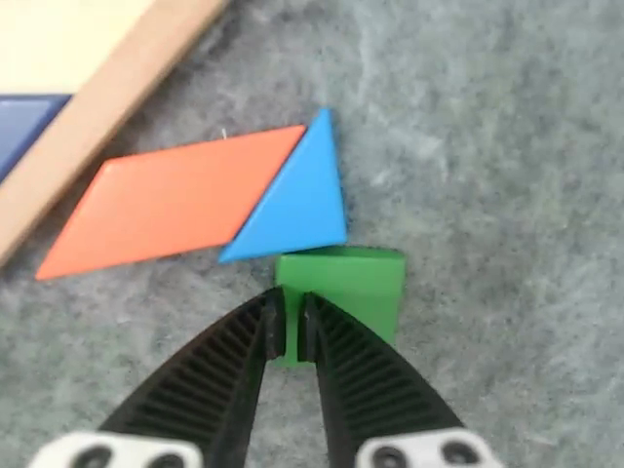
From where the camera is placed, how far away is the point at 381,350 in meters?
0.101

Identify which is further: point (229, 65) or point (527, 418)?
point (527, 418)

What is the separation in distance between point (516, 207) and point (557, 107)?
0.029 m

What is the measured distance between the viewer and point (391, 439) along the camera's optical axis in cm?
7.6

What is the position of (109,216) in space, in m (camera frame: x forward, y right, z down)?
(0.106, -0.051, -0.004)

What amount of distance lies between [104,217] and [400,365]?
0.252 ft

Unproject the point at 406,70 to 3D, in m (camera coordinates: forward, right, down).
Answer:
(0.112, 0.021, -0.042)

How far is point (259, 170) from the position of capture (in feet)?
0.353

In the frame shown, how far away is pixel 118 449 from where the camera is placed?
0.234 feet

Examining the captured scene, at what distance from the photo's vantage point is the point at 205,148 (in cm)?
10.4

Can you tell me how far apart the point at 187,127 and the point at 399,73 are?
0.055 metres

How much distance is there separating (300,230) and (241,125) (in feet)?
0.100

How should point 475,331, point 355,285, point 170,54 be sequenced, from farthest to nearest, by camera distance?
point 475,331 > point 355,285 > point 170,54

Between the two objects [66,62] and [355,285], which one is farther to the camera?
[355,285]

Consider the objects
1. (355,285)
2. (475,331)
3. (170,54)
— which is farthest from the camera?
(475,331)

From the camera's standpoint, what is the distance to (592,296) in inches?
5.72

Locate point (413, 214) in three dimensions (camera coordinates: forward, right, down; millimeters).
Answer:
(125, 26, -6)

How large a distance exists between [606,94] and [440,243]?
0.062 m

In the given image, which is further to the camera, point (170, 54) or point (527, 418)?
point (527, 418)

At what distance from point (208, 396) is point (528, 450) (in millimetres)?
134

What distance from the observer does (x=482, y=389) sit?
0.493 feet

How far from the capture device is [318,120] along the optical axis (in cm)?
10.7

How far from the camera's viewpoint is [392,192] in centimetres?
12.2
